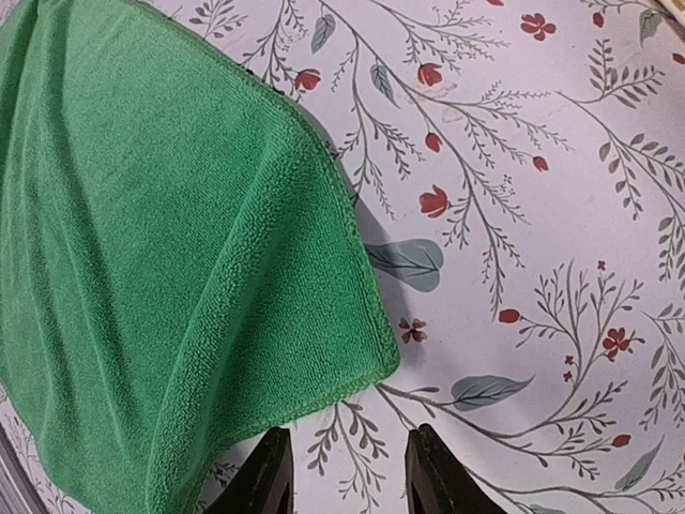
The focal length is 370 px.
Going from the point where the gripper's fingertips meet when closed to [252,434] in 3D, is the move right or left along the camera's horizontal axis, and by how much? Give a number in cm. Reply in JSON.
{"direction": "left", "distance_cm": 4.2}

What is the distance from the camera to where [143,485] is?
0.159m

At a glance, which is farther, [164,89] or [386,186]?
[164,89]

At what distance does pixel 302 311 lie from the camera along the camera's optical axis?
0.141 metres

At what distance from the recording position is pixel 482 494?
0.191 ft

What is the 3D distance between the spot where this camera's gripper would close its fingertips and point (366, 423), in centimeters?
4.7

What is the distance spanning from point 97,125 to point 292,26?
0.127 metres

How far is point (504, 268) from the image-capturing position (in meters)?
0.129

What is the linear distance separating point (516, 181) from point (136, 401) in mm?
205

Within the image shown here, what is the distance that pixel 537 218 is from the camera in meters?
0.127

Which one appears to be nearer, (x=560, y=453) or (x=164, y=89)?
(x=560, y=453)

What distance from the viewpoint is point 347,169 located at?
14.3cm

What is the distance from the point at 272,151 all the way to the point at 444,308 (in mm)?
92

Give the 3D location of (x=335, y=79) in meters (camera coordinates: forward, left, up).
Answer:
(0.145, 0.004, 0.075)

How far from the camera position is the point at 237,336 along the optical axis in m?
0.140

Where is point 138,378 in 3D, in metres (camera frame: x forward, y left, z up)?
(0.158, 0.104, -0.063)

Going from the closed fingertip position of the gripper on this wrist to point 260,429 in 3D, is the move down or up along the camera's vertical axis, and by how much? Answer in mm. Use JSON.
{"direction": "down", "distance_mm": 24}

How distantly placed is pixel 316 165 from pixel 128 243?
104 millimetres

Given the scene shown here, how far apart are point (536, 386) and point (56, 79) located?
34.4cm

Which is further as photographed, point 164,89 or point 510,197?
point 164,89

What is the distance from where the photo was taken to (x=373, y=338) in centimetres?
13.0

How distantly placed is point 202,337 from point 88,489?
0.174 meters

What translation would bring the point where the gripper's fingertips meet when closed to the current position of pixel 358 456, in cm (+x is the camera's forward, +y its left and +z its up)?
(4.4, -0.4, -3.2)

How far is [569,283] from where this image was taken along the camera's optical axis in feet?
0.405

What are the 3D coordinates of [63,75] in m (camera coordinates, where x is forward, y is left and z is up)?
(0.187, 0.202, 0.129)
